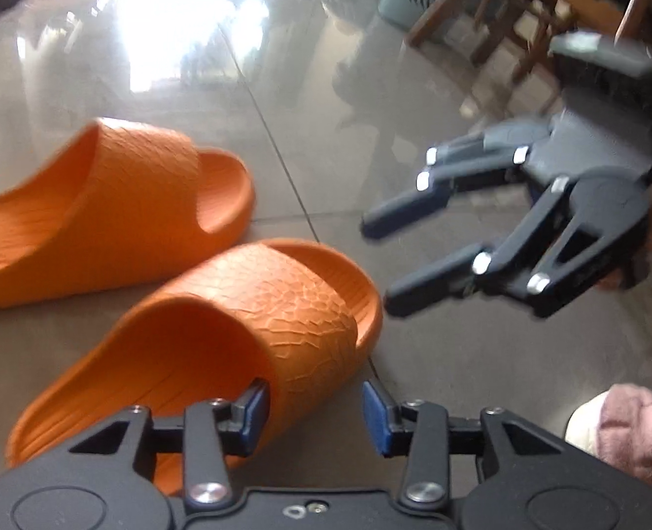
**Question:** the point at (x=174, y=160) vs the point at (x=484, y=313), which is further away
**Answer:** The point at (x=484, y=313)

**Question:** the point at (x=41, y=95) vs the point at (x=31, y=194), which is further away
**Answer:** The point at (x=41, y=95)

**Question:** the point at (x=59, y=103) vs the point at (x=389, y=30), which is further away
**Answer:** The point at (x=389, y=30)

**Question:** Compute the norm of the vector from the point at (x=389, y=30) to the point at (x=41, y=95).
**Answer:** Roughly 78.1 cm

**Question:** What depth does the camera see the point at (x=428, y=514) at?
**Answer:** Roughly 5.1 cm

